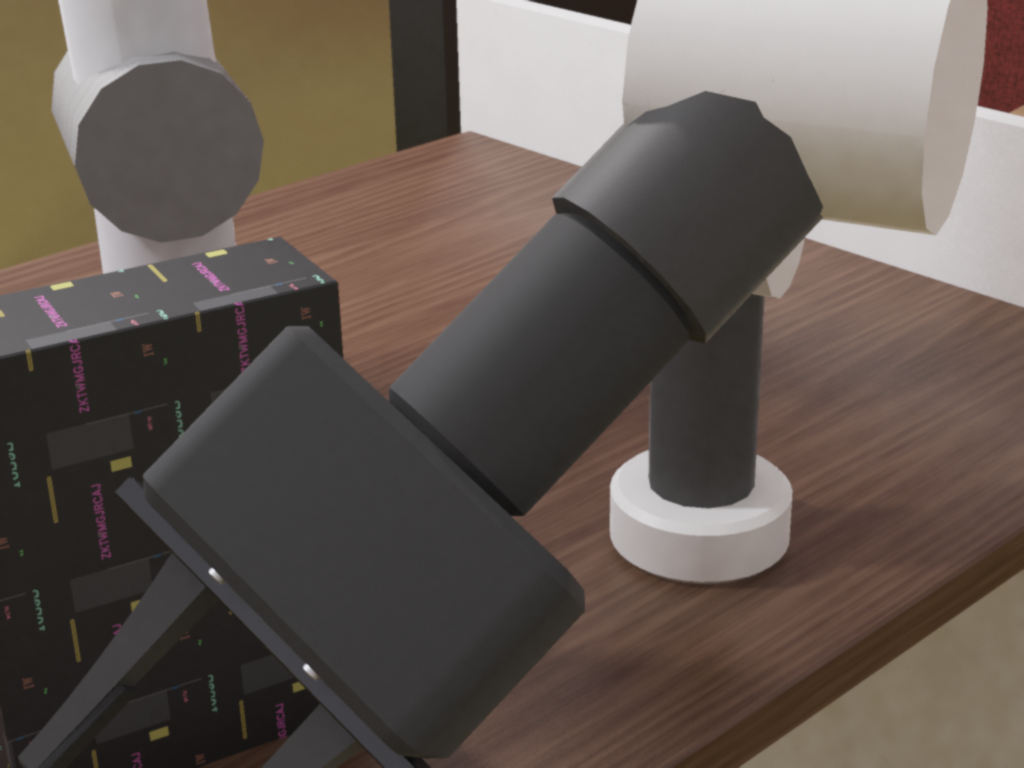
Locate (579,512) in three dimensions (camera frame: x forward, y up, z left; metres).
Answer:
(0.907, -0.070, -0.037)

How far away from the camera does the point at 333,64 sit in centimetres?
413.5

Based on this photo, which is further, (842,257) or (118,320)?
(842,257)

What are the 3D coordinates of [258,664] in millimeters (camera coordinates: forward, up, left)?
(714, -120, 109)

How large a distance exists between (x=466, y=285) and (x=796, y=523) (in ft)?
1.258

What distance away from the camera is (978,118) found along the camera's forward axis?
112.1cm

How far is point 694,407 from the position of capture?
816mm

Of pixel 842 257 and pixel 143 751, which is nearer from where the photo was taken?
pixel 143 751

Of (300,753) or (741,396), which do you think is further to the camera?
(741,396)

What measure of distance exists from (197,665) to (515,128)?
0.858m

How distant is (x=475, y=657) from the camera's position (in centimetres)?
39.1

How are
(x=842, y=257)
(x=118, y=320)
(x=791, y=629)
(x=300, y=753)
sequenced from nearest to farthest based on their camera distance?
(x=300, y=753) → (x=118, y=320) → (x=791, y=629) → (x=842, y=257)

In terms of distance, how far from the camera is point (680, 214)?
40.9 cm

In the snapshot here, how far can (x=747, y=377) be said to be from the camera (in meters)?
0.816

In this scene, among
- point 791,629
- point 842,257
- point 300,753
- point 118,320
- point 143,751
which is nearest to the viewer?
point 300,753

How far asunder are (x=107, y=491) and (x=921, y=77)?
14.78 inches

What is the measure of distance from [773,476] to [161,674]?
340mm

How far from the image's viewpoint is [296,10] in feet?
15.240

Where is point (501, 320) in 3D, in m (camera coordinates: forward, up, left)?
(0.413, 0.016, 0.003)

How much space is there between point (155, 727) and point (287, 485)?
1.087 feet

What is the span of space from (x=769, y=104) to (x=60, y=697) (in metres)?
0.407

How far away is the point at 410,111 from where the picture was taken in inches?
108.41

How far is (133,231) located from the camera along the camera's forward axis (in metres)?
0.908
